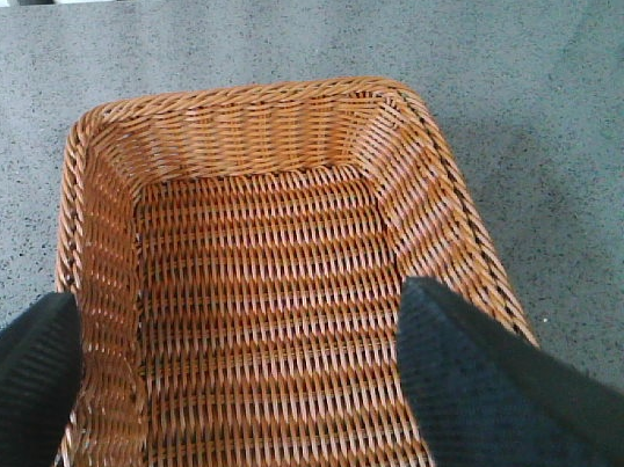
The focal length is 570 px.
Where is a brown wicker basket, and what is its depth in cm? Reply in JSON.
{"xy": [246, 227], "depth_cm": 39.6}
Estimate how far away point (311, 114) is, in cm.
40.7
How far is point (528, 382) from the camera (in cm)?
7.4
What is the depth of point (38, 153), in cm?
45.1
